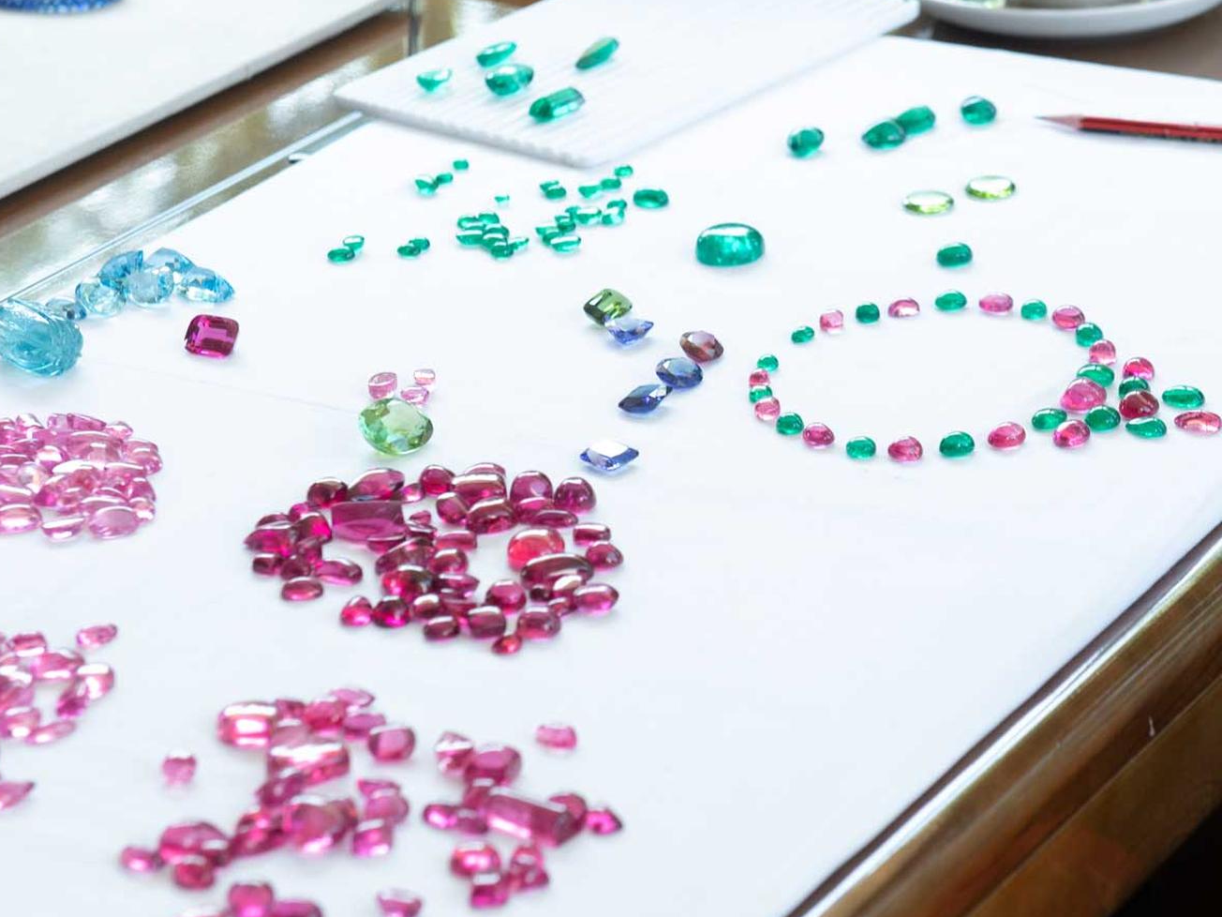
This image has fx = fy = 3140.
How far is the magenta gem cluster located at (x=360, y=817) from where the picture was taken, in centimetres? That's 65.0 centimetres.
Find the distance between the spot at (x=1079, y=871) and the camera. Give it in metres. Approximately 0.687 metres.
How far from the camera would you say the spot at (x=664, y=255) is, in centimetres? I'd say 87.4 centimetres.
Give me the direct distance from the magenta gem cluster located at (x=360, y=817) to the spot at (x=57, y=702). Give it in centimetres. 8.0 centimetres
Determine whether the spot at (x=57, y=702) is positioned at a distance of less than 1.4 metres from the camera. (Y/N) Y
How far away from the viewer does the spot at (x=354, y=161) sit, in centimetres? Estimated at 94.8 centimetres.
